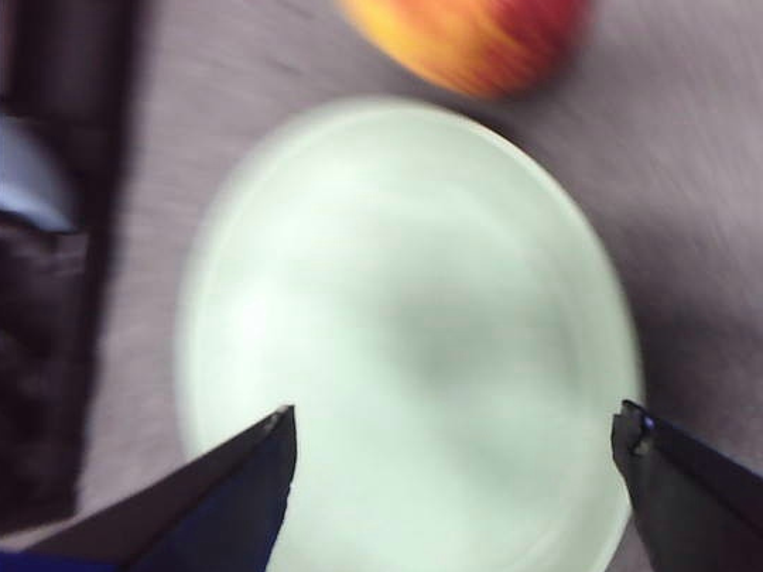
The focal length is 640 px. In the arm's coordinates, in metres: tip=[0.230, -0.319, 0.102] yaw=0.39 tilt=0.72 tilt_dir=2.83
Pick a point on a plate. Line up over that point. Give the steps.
Plate: at (404, 365)
Going straight down, the gripper lands at: (601, 397)
Gap right in the image: about -0.079 m
Gap up in the image: about 0.010 m
Image right, in the arm's axes = (cos(yaw), sin(yaw)) = (cos(0.39), sin(0.39)) = (0.925, 0.380)
Image up, in the arm's axes = (-sin(yaw), cos(yaw)) = (-0.380, 0.925)
Move = gap right * image right + gap up * image up = -0.079 * (0.925, 0.380) + 0.010 * (-0.380, 0.925) = (-0.077, -0.021) m
Goal = tip + move = (0.230, -0.319) + (-0.077, -0.021) = (0.153, -0.340) m
Distance to move = sqrt((-0.077)^2 + (-0.021)^2) = 0.080 m
Already lined up (within 0.02 m)? 0.080 >= 0.02, so no
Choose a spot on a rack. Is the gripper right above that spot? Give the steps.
Rack: at (65, 52)
Going straight down, the gripper lands at: (601, 397)
Gap right in the image: about -0.277 m
Gap up in the image: about 0.173 m
Image right, in the arm's axes = (cos(yaw), sin(yaw)) = (cos(0.39), sin(0.39)) = (0.925, 0.380)
Image up, in the arm's axes = (-sin(yaw), cos(yaw)) = (-0.380, 0.925)
Move = gap right * image right + gap up * image up = -0.277 * (0.925, 0.380) + 0.173 * (-0.380, 0.925) = (-0.322, 0.055) m
Goal = tip + move = (0.230, -0.319) + (-0.322, 0.055) = (-0.092, -0.264) m
Distance to move = sqrt((-0.322)^2 + 0.055^2) = 0.327 m
Lined up (within 0.02 m)? 0.327 >= 0.02, so no
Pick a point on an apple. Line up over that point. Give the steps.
Apple: at (462, 10)
Going straight down, the gripper lands at: (601, 397)
Gap right in the image: about -0.013 m
Gap up in the image: about 0.104 m
Image right, in the arm's axes = (cos(yaw), sin(yaw)) = (cos(0.39), sin(0.39)) = (0.925, 0.380)
Image up, in the arm's axes = (-sin(yaw), cos(yaw)) = (-0.380, 0.925)
Move = gap right * image right + gap up * image up = -0.013 * (0.925, 0.380) + 0.104 * (-0.380, 0.925) = (-0.052, 0.091) m
Goal = tip + move = (0.230, -0.319) + (-0.052, 0.091) = (0.178, -0.228) m
Distance to move = sqrt((-0.052)^2 + 0.091^2) = 0.105 m
Already lined up (within 0.02 m)? 0.105 >= 0.02, so no
